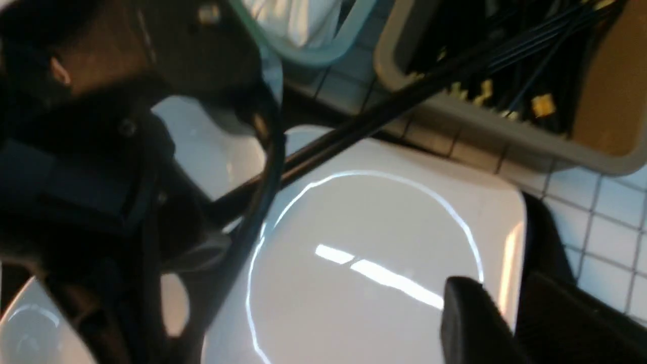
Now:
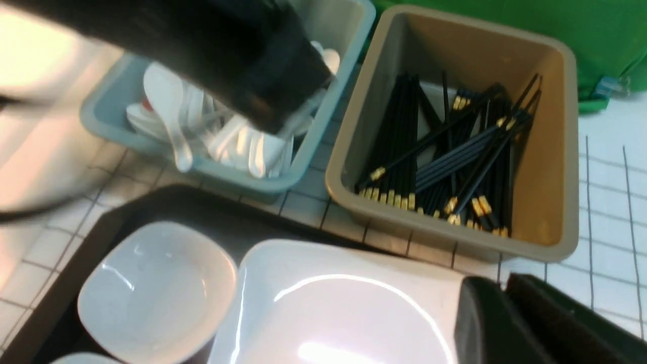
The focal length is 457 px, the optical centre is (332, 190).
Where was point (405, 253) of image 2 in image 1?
[448, 152]
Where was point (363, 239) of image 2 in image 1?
[403, 133]
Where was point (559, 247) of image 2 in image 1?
[627, 160]
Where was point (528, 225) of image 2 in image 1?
[591, 133]
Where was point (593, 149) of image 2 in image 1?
out of view
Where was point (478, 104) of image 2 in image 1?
out of view
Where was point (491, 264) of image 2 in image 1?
[540, 173]
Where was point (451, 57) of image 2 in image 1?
out of view
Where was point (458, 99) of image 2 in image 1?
out of view
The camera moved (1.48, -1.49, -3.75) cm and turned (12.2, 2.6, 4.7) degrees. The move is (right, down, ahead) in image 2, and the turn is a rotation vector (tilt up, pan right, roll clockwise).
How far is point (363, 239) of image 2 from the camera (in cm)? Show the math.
Same point in image 1: (403, 133)
Lens distortion: small
Without the rotation = (403, 133) rotated by (-12.2, -2.6, -4.7) degrees = (381, 226)
Parallax in x = 381 - 363 = 18 px
Pixels from centre = 381 - 332 = 49 px
Depth = (focal length * move right - pixels from centre * move ahead) / parallax = (457 * 1.48 - 49 * (-3.75)) / 18 = (676.36 - (-183.75)) / 18 = 860.11 / 18 = 47.8 cm
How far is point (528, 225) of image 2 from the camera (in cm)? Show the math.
Same point in image 1: (591, 133)
Lens distortion: small
Without the rotation = (591, 133) rotated by (-12.2, -2.6, -4.7) degrees = (561, 211)
Parallax in x = 561 - 528 = 33 px
Pixels from centre = 561 - 332 = 229 px
Depth = (focal length * move right - pixels from centre * move ahead) / parallax = (457 * 1.48 - 229 * (-3.75)) / 33 = (676.36 - (-858.75)) / 33 = 1535.11 / 33 = 46.5 cm
